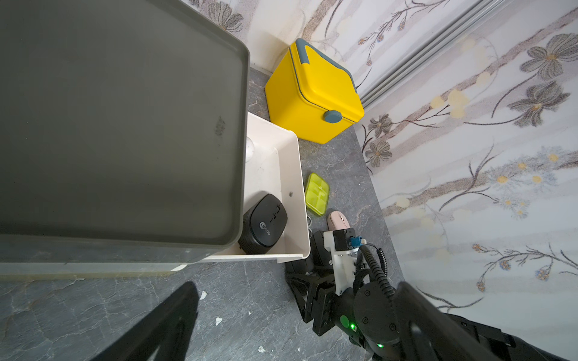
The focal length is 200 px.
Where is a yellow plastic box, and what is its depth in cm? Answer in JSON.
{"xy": [314, 103], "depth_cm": 44.4}
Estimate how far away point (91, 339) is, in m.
0.21
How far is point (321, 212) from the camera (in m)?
0.49
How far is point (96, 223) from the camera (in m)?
0.10
